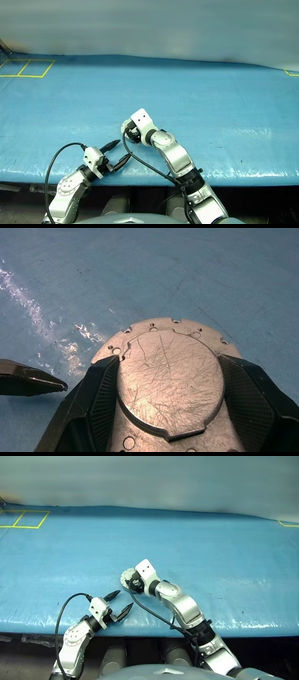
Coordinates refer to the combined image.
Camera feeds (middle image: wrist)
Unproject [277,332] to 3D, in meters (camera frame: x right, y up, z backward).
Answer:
(0.116, 0.007, -0.162)

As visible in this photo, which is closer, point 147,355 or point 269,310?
point 147,355

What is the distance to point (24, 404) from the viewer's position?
0.136 meters

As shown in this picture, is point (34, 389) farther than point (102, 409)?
Yes

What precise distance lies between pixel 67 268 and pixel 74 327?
0.095m

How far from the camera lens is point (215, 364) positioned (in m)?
0.095

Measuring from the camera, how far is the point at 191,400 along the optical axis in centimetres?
8.4

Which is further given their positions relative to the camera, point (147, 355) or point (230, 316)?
point (230, 316)

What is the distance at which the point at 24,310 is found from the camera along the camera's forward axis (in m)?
0.188

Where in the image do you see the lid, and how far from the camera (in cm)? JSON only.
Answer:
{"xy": [170, 377], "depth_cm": 9.2}

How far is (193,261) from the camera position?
214mm

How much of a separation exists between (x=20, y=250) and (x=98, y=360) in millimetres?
250

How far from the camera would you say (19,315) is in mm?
185

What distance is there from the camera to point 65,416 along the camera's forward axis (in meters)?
0.060

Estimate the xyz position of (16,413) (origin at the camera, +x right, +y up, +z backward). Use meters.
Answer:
(-0.095, -0.053, -0.132)

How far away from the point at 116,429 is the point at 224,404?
2.06 inches

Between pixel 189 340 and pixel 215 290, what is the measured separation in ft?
0.357

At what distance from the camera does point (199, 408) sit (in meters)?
0.081
